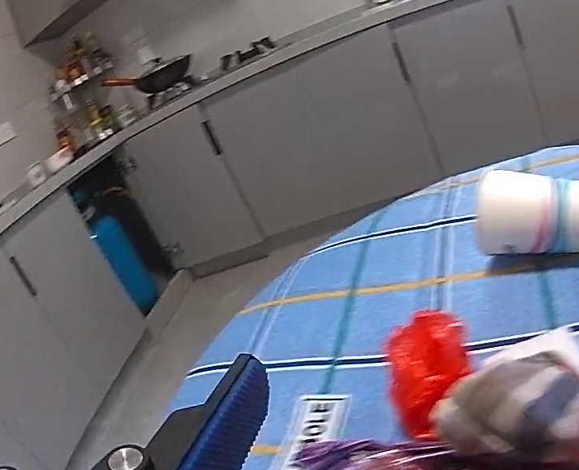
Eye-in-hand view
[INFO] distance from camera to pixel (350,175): 6.3 ft.
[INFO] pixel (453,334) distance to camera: 0.8 ft.
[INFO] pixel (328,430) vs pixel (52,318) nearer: Pixel (328,430).
